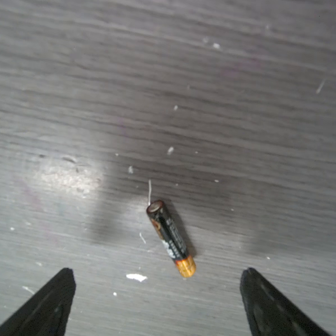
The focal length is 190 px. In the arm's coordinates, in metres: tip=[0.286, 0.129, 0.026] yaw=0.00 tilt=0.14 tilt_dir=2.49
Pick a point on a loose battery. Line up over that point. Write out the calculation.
Loose battery: pixel (171, 238)
Going straight down, the gripper lands at: (159, 251)
Offset right in the image ~ 0.006 m
Offset up in the image ~ 0.018 m
Image right, in the arm's axes = (cos(yaw), sin(yaw)) = (cos(0.00), sin(0.00)) = (1.000, 0.000)
Image up, in the arm's axes = (-sin(yaw), cos(yaw)) = (0.000, 1.000)
Move = offset right * image right + offset up * image up = 0.006 * (1.000, 0.000) + 0.018 * (0.000, 1.000) = (0.006, 0.018) m
Goal = tip + move = (0.286, 0.129) + (0.006, 0.018) = (0.292, 0.147) m
Distance to move = sqrt(0.006**2 + 0.018**2) = 0.019 m
Lined up before the move (within 0.02 m)? 0.019 < 0.02, so yes
